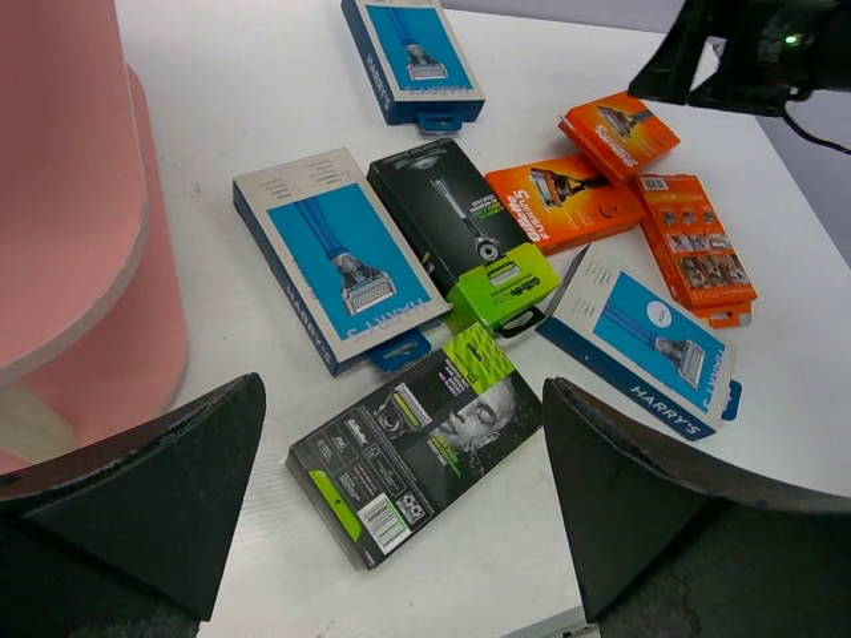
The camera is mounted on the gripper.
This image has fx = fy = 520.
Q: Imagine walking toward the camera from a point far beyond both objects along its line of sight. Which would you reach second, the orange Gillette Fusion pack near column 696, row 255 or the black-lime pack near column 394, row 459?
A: The black-lime pack.
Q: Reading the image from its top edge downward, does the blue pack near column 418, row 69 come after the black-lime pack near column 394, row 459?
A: No.
